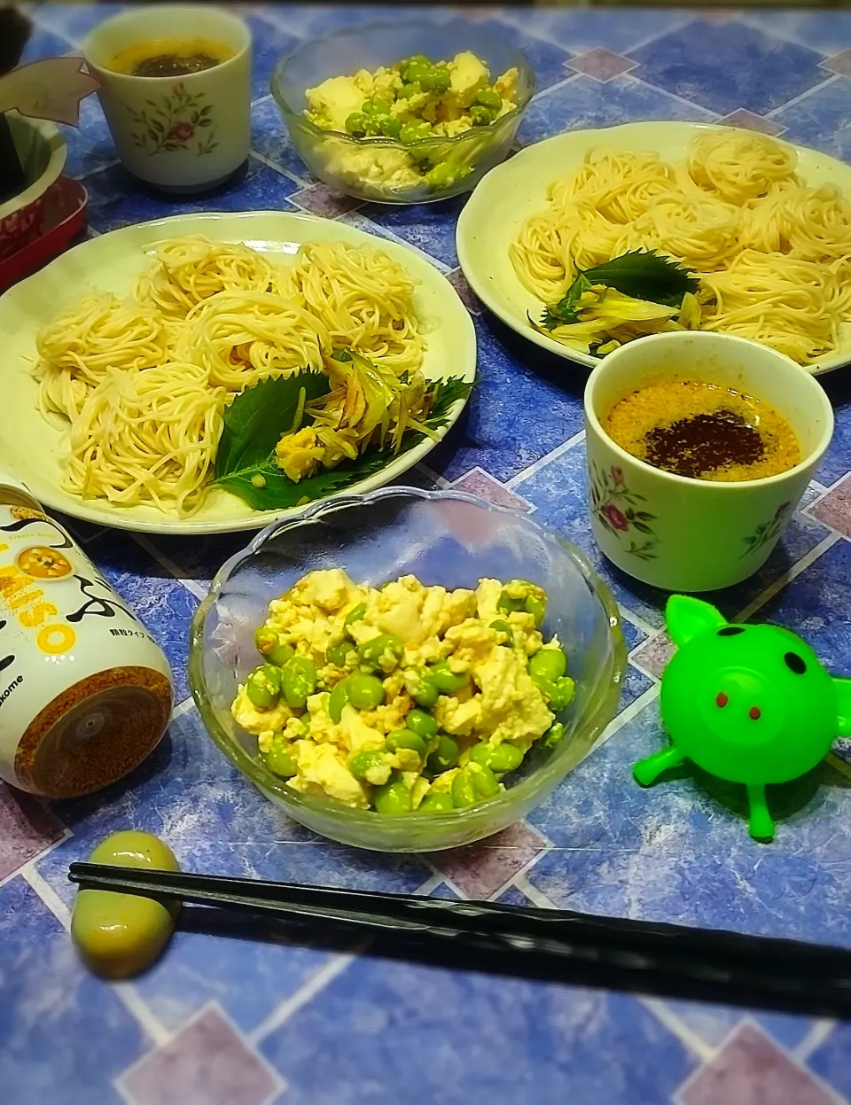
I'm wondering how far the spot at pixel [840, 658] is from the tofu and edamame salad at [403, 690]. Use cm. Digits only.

15.1

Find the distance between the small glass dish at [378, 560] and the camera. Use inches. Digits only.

20.4

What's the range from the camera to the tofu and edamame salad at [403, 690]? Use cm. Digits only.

45.4

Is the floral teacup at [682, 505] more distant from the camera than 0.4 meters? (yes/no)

Yes

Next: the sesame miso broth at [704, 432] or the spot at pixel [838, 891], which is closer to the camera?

spot at pixel [838, 891]

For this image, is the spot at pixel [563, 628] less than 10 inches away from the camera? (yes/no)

No

